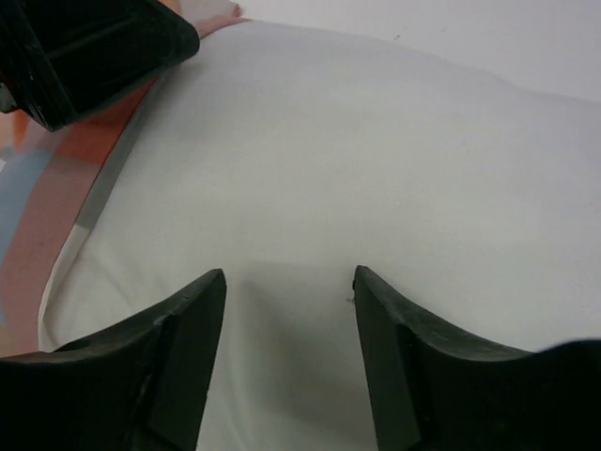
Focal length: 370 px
- Tell me whether point x=294, y=308 is closer to the camera than point x=521, y=358. Write 1 for yes and 0 for no.
= 0
- Check whether point x=29, y=238 lies at a greater depth than point x=173, y=362. Write 1 for yes and 0 for no.
= 1
- Tell me which of point x=544, y=60 and point x=70, y=333 sits nearer to the lens.
= point x=70, y=333
- What is the direct line distance between point x=70, y=333 and point x=29, y=238 (inches)? Round it.
= 2
- Along the viewing direction, how far away is point x=110, y=263 (inches)? Round it.
= 7
- Estimate the true distance between point x=173, y=362 and point x=110, y=263. Answer in inches. Round it.
= 4
